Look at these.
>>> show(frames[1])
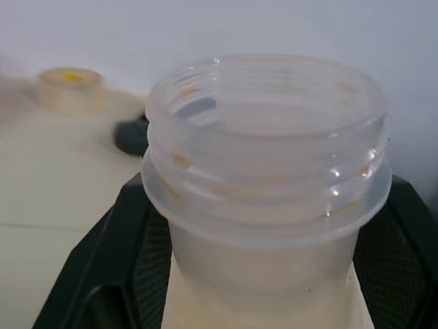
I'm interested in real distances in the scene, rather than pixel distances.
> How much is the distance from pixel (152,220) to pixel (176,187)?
Approximately 0.008 meters.
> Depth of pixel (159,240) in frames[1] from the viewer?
Approximately 0.069 meters.
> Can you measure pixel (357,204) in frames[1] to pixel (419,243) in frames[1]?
Approximately 0.012 meters.
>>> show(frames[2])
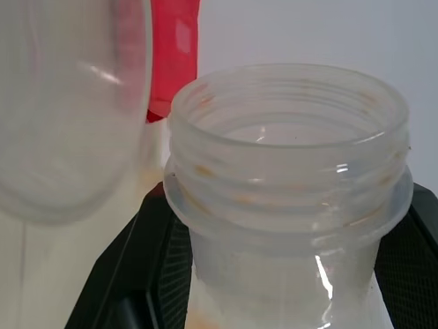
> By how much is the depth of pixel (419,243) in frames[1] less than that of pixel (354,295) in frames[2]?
0.022 meters.
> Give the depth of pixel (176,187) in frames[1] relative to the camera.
Approximately 0.067 meters.
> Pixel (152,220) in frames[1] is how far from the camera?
Approximately 0.067 meters.
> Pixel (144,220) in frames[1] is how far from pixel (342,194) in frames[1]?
Approximately 0.037 meters.
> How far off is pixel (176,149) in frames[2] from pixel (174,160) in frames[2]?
Approximately 0.002 meters.
